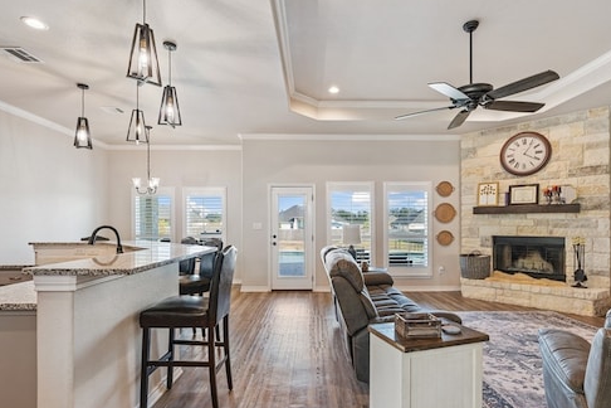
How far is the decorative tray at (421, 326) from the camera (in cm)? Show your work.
Opposite edges: (394, 326), (442, 325)
Real span ≈ 27.3 cm
Span in the image = √((442 - 394)² + (326 - 325)²) = 48 px
Focal length ≈ 330 px
Distance = focal length · real span / span in the image = 330 · 27.3 / 48 = 187.7 cm
